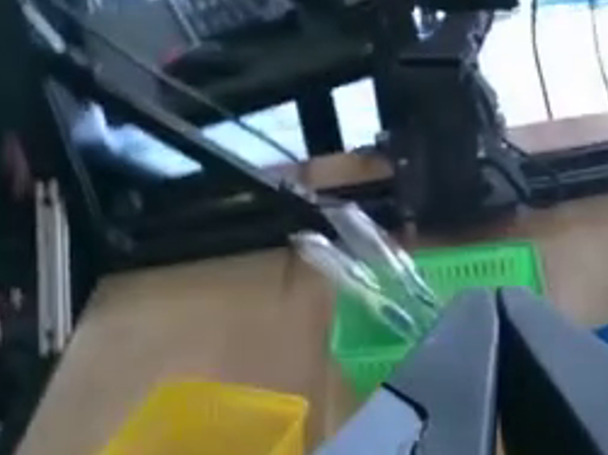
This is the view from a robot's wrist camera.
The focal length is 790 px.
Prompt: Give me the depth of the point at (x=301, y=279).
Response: 72.4 cm, roughly.

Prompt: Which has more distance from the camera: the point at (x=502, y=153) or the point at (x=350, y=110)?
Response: The point at (x=350, y=110).

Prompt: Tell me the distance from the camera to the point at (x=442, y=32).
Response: The depth is 70.9 cm.

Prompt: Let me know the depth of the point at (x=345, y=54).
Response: Depth: 106.6 cm.

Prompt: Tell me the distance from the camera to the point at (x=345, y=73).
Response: Around 107.1 cm.

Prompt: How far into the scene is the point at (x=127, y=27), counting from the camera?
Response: Somewhere near 120.0 cm.

